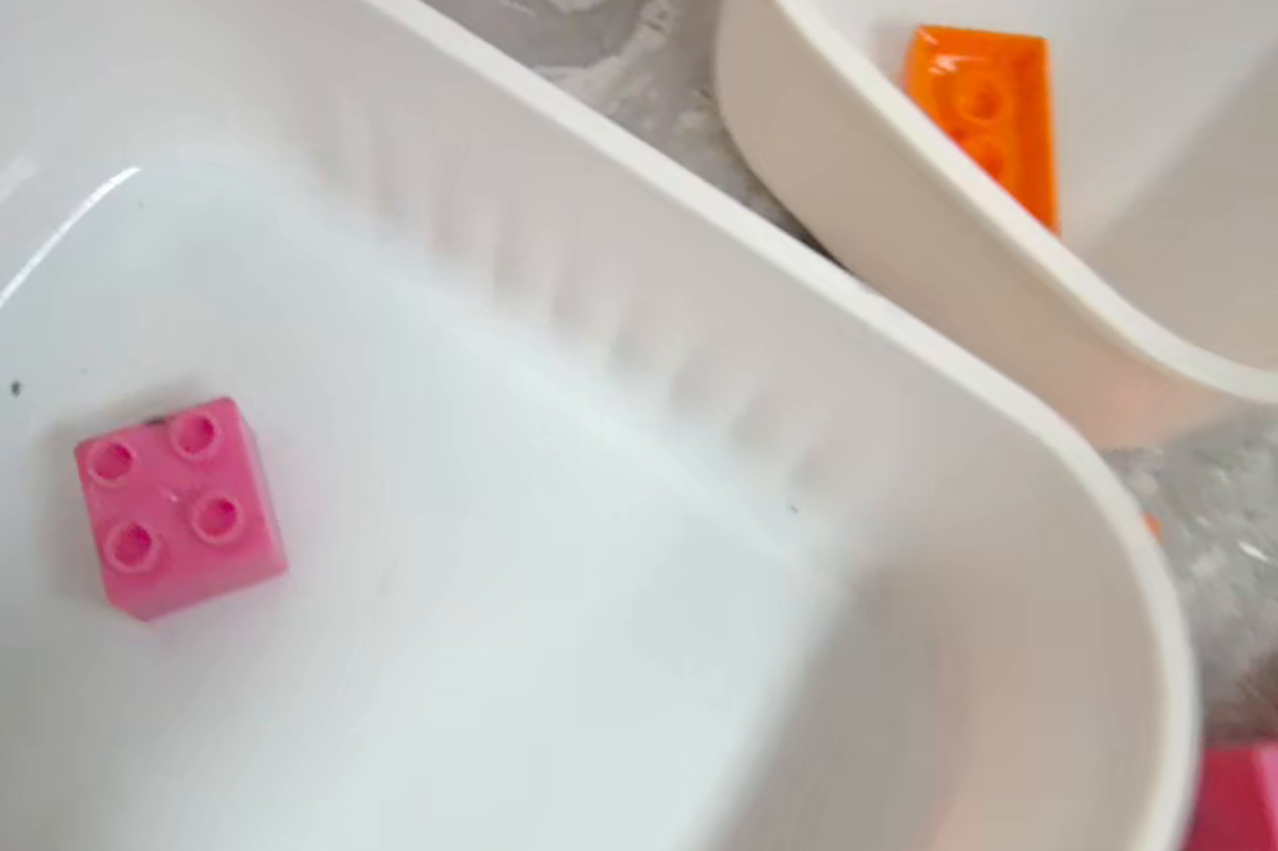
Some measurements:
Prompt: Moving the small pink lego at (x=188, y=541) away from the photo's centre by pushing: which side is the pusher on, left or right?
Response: Right

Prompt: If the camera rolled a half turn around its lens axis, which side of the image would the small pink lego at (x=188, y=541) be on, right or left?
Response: Right

